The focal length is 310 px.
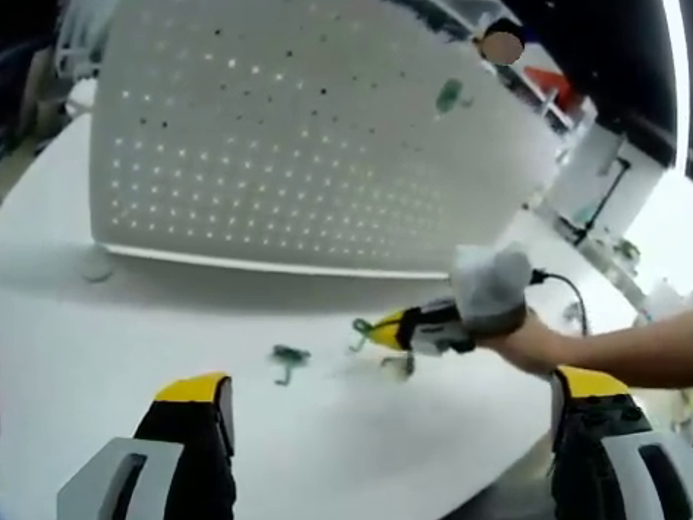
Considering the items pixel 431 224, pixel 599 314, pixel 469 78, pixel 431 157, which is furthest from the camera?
pixel 599 314

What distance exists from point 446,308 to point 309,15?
1.109ft

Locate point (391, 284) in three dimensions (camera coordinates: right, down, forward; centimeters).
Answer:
(7.9, 4.4, 54.1)

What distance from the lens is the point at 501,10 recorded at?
187.4cm

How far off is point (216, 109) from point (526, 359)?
1.281ft

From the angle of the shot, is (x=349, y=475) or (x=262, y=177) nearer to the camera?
(x=349, y=475)

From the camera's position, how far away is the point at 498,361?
48.3 centimetres

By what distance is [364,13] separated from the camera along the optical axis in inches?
9.56

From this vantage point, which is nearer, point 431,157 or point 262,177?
point 262,177

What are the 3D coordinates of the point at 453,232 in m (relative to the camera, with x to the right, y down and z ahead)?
(0.194, -0.049, 0.542)

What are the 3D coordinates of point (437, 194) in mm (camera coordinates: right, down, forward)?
(140, -102, 461)

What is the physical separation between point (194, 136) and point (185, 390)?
0.910ft

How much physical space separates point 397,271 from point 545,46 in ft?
13.73

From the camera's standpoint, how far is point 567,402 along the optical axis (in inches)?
2.81

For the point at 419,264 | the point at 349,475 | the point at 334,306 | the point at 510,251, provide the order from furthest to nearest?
1. the point at 419,264
2. the point at 334,306
3. the point at 349,475
4. the point at 510,251

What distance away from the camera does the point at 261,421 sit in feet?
0.89

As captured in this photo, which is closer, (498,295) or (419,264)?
(498,295)

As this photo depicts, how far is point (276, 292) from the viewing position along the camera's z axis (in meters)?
0.42

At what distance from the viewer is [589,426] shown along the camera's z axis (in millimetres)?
58

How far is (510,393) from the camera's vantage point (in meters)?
0.42

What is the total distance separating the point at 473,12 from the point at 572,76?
2.33 metres

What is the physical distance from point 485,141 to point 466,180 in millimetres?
73

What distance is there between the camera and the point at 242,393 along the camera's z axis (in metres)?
0.29
